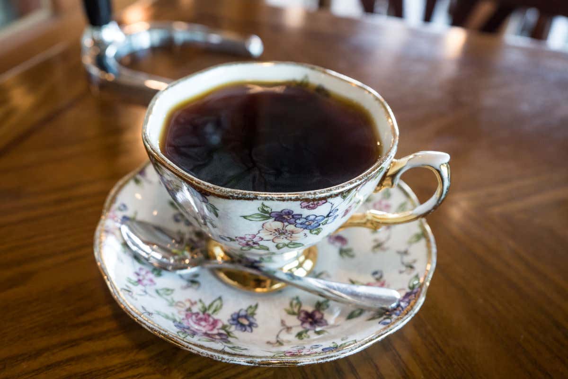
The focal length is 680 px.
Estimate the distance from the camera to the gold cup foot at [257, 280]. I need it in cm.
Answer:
About 30 centimeters from the camera.
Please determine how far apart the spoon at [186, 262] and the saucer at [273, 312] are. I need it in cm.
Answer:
About 4 centimeters apart.
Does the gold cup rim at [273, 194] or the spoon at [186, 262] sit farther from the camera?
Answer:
The more distant is the spoon.
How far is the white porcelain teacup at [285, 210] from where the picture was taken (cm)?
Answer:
I'd say 25 centimeters.
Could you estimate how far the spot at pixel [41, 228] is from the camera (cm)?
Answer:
31 centimeters or so.
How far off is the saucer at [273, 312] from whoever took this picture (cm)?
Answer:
About 29 centimeters from the camera.
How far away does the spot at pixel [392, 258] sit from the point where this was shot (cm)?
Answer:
31 centimeters or so.
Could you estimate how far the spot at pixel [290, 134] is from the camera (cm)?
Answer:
The camera is 31 centimeters from the spot at pixel [290, 134].
